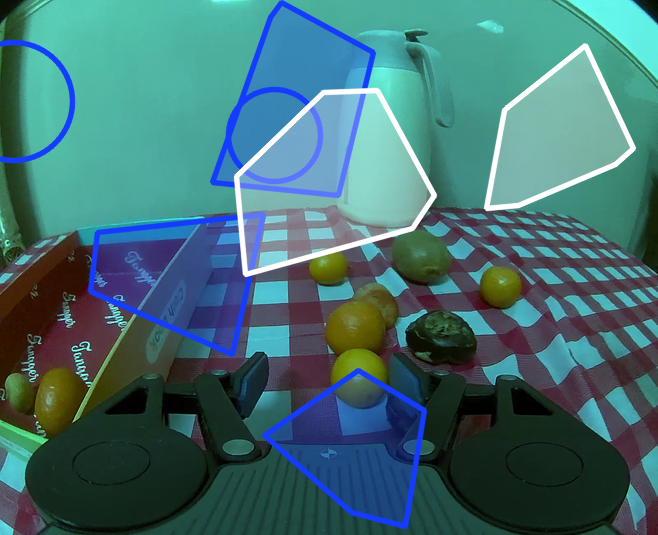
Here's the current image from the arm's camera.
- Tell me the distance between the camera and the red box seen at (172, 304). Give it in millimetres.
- 184 mm
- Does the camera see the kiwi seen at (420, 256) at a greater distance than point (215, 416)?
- yes
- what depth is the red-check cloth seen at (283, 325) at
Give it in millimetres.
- 222 mm
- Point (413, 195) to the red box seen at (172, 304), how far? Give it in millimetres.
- 310 mm
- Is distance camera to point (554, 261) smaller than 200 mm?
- no
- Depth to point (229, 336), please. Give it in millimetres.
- 209 mm
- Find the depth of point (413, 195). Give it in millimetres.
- 373 mm
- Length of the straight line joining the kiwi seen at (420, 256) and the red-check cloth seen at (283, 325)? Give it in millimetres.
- 128 mm
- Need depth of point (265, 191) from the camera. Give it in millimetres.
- 474 mm
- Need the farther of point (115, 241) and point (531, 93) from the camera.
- point (531, 93)
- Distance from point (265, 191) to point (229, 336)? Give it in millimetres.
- 324 mm
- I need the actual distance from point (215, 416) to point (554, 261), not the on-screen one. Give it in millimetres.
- 413 mm
